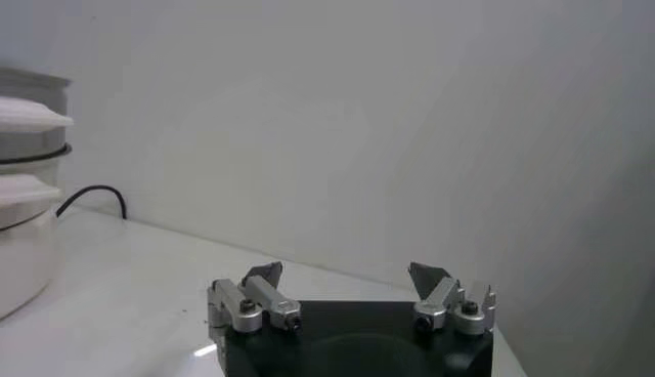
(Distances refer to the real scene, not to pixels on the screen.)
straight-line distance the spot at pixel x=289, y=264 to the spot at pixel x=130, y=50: 43.4cm
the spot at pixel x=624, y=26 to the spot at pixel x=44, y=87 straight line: 63.7cm
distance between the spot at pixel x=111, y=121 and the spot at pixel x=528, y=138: 65.9cm
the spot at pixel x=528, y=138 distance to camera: 45.8cm
